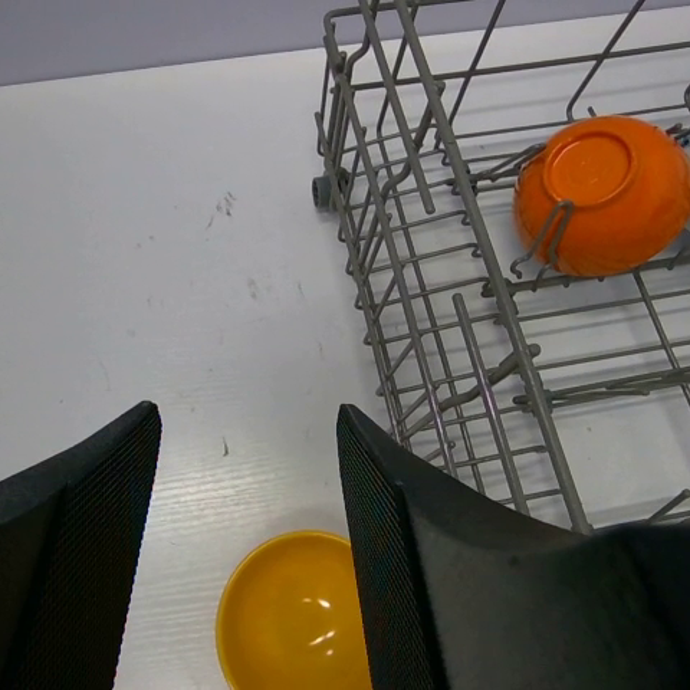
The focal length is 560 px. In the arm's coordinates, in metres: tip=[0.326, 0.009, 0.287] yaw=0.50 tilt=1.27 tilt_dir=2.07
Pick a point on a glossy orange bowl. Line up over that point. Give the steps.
Glossy orange bowl: pixel (626, 178)
Where the gripper would land: (262, 517)
Error right in the picture: about 0.232 m
Error up in the picture: about 0.198 m
Picture right, in the arm's axes = (cos(yaw), sin(yaw)) = (cos(0.50), sin(0.50)) = (0.878, 0.479)
Picture up, in the arm's axes = (-sin(yaw), cos(yaw)) = (-0.479, 0.878)
Move = error right * picture right + error up * picture up = 0.232 * (0.878, 0.479) + 0.198 * (-0.479, 0.878) = (0.109, 0.285) m
Goal = tip + move = (0.326, 0.009) + (0.109, 0.285) = (0.435, 0.294) m
Distance to move = sqrt(0.109^2 + 0.285^2) = 0.305 m
Lined up already (within 0.02 m)? 0.305 >= 0.02, so no
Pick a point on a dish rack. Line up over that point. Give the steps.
Dish rack: pixel (565, 394)
Where the gripper would land: (262, 517)
Error right in the picture: about 0.228 m
Error up in the picture: about 0.090 m
Picture right, in the arm's axes = (cos(yaw), sin(yaw)) = (cos(0.50), sin(0.50)) = (0.878, 0.479)
Picture up, in the arm's axes = (-sin(yaw), cos(yaw)) = (-0.479, 0.878)
Move = error right * picture right + error up * picture up = 0.228 * (0.878, 0.479) + 0.090 * (-0.479, 0.878) = (0.157, 0.188) m
Goal = tip + move = (0.326, 0.009) + (0.157, 0.188) = (0.483, 0.197) m
Distance to move = sqrt(0.157^2 + 0.188^2) = 0.245 m
Lined up already (within 0.02 m)? 0.245 >= 0.02, so no
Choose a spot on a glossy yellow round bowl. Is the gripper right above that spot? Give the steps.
Glossy yellow round bowl: pixel (288, 621)
Where the gripper would land: (262, 517)
Error right in the picture: about 0.018 m
Error up in the picture: about -0.067 m
Picture right, in the arm's axes = (cos(yaw), sin(yaw)) = (cos(0.50), sin(0.50)) = (0.878, 0.479)
Picture up, in the arm's axes = (-sin(yaw), cos(yaw)) = (-0.479, 0.878)
Move = error right * picture right + error up * picture up = 0.018 * (0.878, 0.479) + (-0.067) * (-0.479, 0.878) = (0.048, -0.050) m
Goal = tip + move = (0.326, 0.009) + (0.048, -0.050) = (0.374, -0.041) m
Distance to move = sqrt(0.048^2 + (-0.050)^2) = 0.069 m
Lined up (within 0.02 m)? 0.069 >= 0.02, so no
